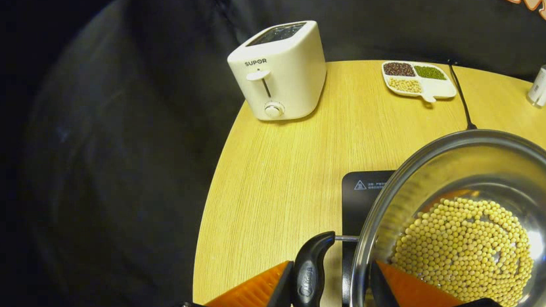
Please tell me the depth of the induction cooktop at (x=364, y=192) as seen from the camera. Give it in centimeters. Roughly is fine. 20 cm
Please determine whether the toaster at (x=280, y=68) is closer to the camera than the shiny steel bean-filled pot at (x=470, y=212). No
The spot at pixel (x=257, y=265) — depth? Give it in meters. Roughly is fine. 0.23 m
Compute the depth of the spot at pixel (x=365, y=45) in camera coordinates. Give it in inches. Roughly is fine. 17 in
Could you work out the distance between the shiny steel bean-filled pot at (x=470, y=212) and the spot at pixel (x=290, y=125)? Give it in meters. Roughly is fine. 0.32 m
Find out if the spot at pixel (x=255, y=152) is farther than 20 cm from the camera Yes
